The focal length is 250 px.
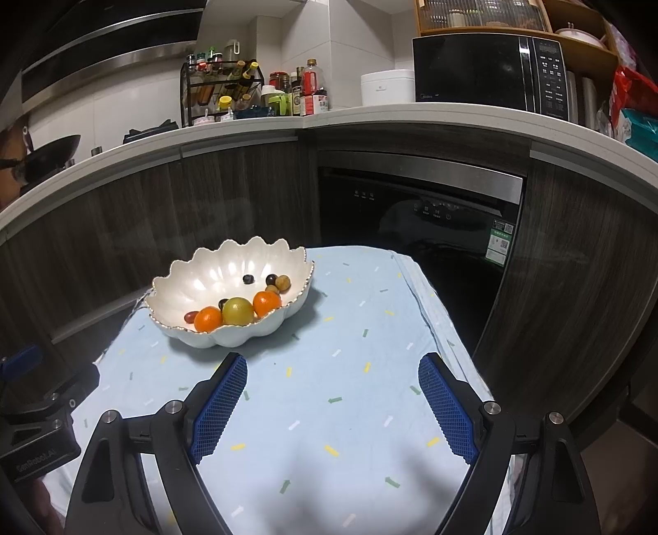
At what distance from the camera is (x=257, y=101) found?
2.753ft

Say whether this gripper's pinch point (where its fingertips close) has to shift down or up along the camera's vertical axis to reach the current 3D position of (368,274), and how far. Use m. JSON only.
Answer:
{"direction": "up", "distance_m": 0.054}

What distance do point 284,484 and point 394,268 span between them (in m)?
0.409

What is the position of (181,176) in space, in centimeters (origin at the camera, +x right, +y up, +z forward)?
(-38.5, 27.4, 52.7)

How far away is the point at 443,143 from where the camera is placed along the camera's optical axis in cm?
40.7

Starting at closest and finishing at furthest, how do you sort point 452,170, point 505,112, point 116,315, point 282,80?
point 505,112
point 452,170
point 116,315
point 282,80

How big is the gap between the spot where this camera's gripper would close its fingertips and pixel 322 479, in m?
0.146

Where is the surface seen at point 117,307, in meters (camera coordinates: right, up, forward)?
(-0.602, -0.067, 0.521)

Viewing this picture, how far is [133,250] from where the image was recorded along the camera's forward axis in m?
0.510

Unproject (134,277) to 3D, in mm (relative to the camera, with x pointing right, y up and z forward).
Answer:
(-536, 16, 537)

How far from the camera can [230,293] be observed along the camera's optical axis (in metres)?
0.442

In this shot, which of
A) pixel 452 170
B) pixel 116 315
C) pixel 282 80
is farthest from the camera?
pixel 282 80

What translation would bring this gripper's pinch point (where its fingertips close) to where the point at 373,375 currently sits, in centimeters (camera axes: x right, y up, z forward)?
(4.8, -7.2, 15.4)

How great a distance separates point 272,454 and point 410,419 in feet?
0.468

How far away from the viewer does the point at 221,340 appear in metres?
0.283

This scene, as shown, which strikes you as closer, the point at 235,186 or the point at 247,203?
the point at 235,186

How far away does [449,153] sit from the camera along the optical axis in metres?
0.407

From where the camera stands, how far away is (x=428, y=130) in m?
0.418

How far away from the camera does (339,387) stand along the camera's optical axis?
27.2 cm

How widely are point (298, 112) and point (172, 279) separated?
0.732 metres

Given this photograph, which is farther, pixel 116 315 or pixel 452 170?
pixel 116 315

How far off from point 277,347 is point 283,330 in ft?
0.110

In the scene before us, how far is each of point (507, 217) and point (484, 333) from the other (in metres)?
0.259

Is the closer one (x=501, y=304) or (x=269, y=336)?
(x=269, y=336)

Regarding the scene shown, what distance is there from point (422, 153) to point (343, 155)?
9.84 inches

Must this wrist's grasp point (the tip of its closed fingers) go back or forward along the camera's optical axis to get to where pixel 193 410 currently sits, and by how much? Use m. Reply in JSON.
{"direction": "back", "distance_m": 0.061}

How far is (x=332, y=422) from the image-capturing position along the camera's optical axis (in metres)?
0.233
